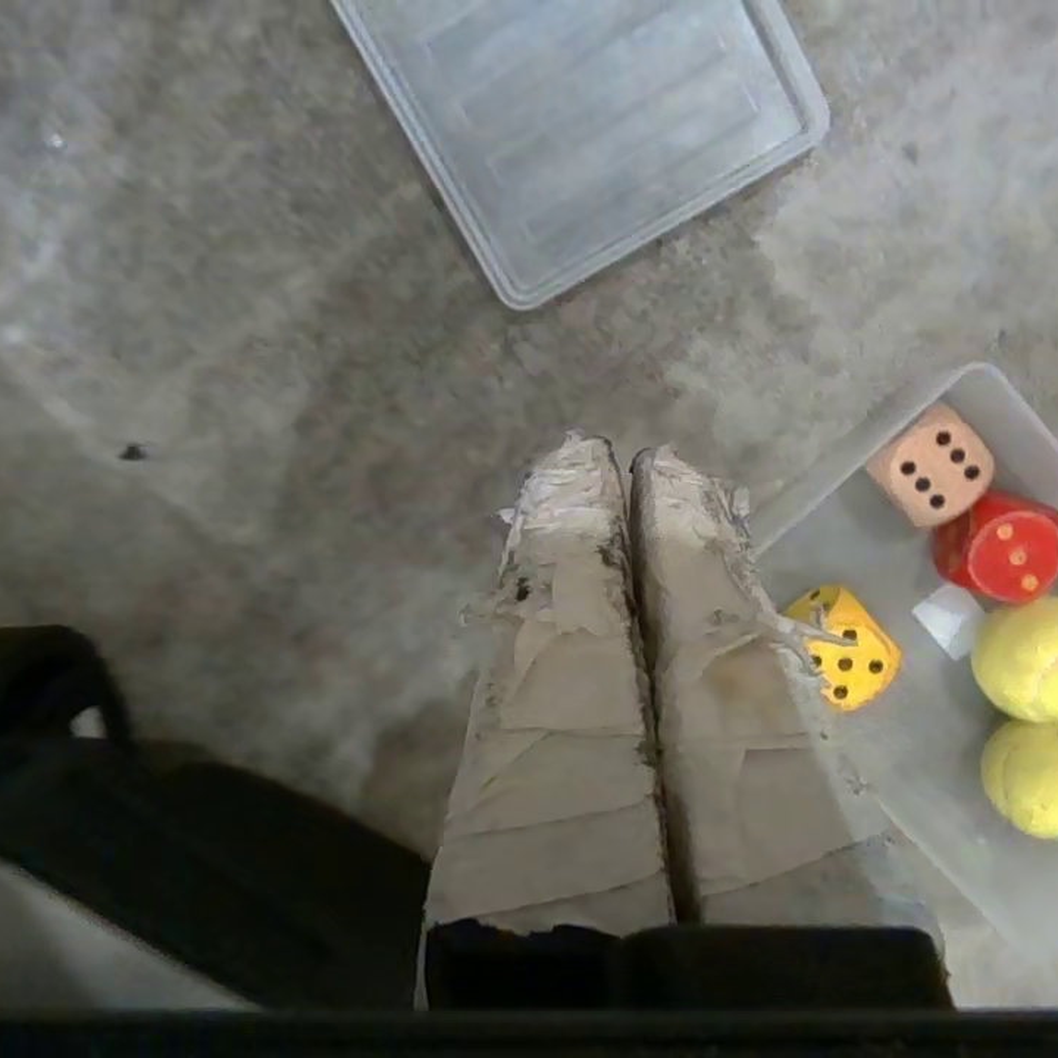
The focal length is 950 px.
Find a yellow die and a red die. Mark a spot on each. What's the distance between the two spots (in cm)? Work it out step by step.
Yellow die: pixel (854, 659), depth ≈ 47.0 cm
Red die: pixel (1002, 548), depth ≈ 45.3 cm
Offset in the image plane ≈ 8.6 cm
Depth offset = 47.0 - 45.3 = 1.7 cm
Straight-line distance = sqrt(offset in the image plane^2 + depth offset^2) = sqrt(8.6^2 + 1.7^2) = 8.8 cm
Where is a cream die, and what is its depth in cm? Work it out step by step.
Position in the image: (932, 465)
Edge pixels: (895, 503), (976, 435)
Span in the image = sqrt((976 - 895)^2 + (503 - 435)^2) = 106 px
Actual span ≈ 4.8 cm
Depth = focal length * actual span / span in the image = 950 * 4.8 / 106 = 43.0 cm
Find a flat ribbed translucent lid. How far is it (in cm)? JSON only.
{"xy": [584, 127], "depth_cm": 46.5}
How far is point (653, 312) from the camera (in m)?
0.486
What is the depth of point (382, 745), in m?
0.557
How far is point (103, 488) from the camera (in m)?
0.529
